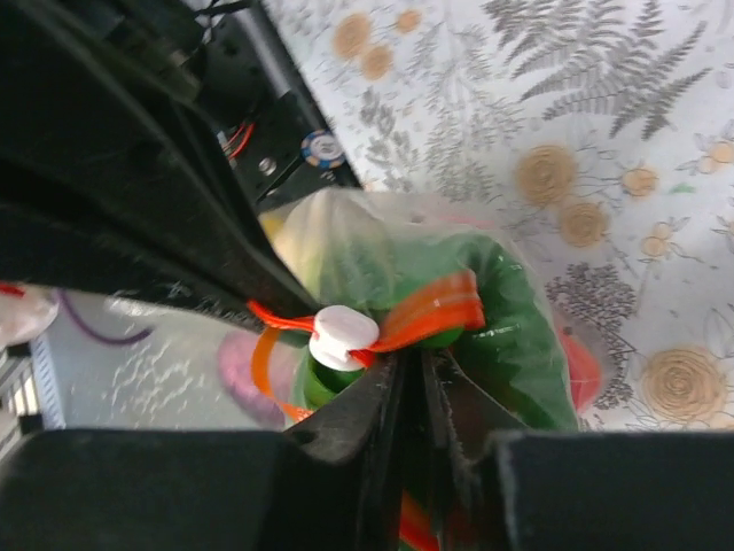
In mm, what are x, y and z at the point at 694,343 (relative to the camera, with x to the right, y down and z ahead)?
(175, 37, 247)

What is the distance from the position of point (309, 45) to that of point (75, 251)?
390 mm

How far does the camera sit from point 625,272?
27.2 centimetres

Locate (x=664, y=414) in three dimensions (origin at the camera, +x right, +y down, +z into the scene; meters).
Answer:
(0.161, 0.076, 0.252)

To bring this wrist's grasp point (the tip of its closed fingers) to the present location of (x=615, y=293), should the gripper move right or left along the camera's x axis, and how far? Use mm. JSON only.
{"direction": "right", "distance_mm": 130}

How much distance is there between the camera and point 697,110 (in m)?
0.258

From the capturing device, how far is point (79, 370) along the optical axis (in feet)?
1.996

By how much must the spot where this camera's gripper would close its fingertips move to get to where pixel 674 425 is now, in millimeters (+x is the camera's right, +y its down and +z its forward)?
(151, 60, 100)

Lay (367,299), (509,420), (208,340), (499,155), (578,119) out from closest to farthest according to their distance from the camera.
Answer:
1. (509,420)
2. (367,299)
3. (578,119)
4. (499,155)
5. (208,340)

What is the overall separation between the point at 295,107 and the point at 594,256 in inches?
11.25

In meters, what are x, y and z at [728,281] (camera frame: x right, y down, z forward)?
(0.190, 0.003, 0.241)

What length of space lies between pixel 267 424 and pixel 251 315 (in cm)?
29.8

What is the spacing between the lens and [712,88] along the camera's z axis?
0.255m

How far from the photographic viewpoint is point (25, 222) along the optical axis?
99 millimetres

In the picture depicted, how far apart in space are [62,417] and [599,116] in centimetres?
65.5

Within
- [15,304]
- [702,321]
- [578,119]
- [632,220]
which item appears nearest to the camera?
[702,321]

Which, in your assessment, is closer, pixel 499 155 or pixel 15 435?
pixel 499 155

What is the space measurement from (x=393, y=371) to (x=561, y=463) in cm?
8.1

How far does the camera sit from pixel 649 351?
0.852 ft

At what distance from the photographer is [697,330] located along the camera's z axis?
247mm

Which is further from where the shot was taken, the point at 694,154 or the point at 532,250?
the point at 532,250

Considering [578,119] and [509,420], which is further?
[578,119]

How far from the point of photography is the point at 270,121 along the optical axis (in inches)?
17.76

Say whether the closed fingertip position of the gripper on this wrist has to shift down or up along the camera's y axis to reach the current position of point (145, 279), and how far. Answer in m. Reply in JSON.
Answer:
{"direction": "up", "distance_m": 0.019}

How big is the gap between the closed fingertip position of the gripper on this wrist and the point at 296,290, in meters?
0.038

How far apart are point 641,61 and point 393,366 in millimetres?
270

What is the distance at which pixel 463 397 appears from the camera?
0.092 m
